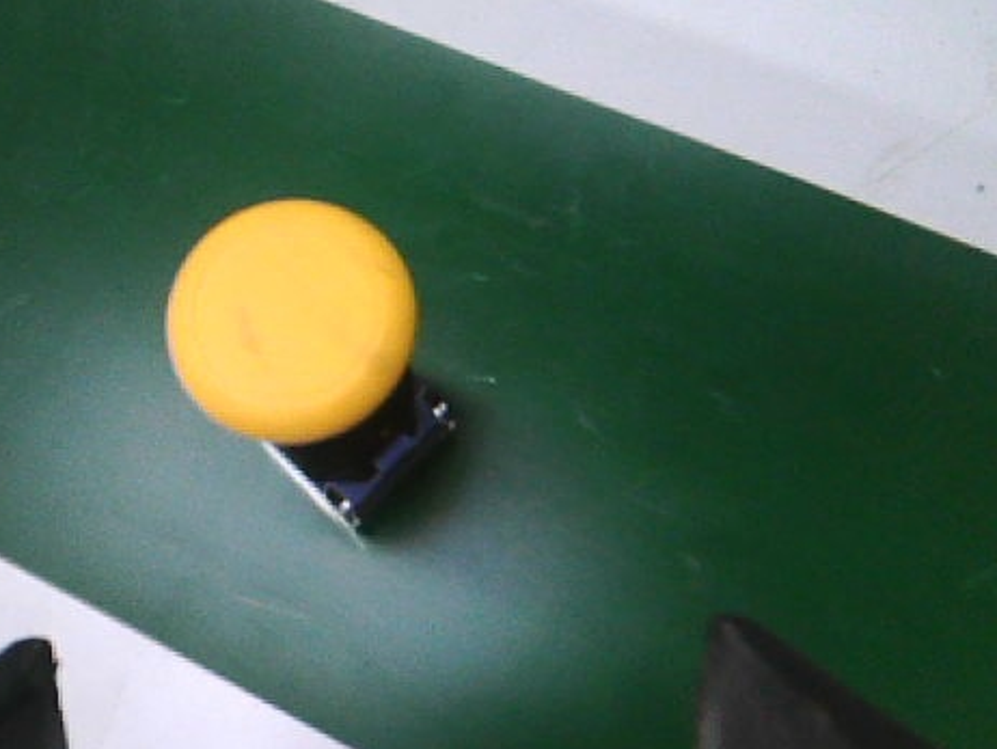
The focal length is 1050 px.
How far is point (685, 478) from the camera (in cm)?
20.8
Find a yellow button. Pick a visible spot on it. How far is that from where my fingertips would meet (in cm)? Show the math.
Where the fingertips would meet: pixel (393, 709), depth ≈ 11.7 cm
Yellow button: pixel (290, 327), depth ≈ 14.2 cm
Ahead = object depth - fingertip depth = 14.2 - 11.7 = 2.5 cm
Right of the fingertips ≈ -1.4 cm
Down from the fingertips ≈ -4.5 cm
Distance = √(ahead² + right² + down²) = √(2.5² + (-1.4)² + (-4.5)²) = 5.3 cm
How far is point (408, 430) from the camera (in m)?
0.197
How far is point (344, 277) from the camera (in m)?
0.143
